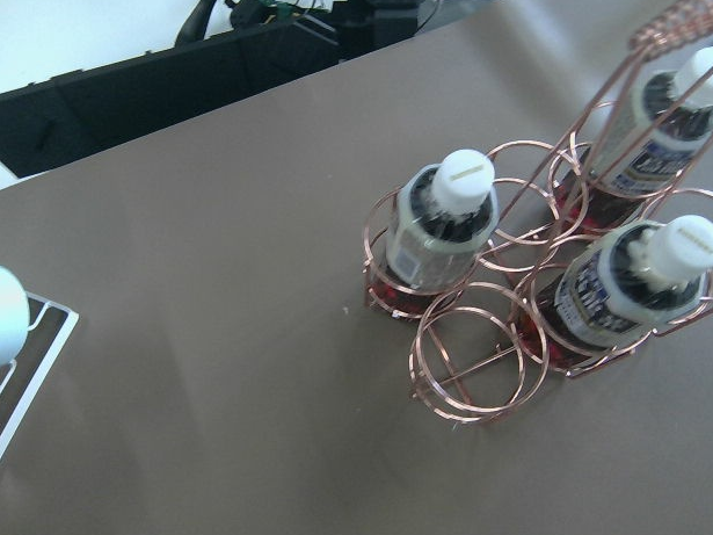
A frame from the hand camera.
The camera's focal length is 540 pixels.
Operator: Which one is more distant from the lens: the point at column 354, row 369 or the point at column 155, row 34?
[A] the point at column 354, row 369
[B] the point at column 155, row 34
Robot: B
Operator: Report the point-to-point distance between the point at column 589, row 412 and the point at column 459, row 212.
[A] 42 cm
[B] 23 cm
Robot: B
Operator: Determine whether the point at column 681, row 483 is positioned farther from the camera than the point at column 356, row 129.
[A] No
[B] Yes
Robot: A
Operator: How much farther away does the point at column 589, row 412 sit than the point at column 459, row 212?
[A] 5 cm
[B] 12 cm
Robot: B
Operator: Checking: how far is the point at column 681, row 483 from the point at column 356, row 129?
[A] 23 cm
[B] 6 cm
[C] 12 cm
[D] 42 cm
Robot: D
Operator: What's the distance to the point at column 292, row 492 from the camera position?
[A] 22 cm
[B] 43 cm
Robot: B
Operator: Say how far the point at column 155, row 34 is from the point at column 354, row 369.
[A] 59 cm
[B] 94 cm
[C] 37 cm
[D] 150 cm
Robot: A
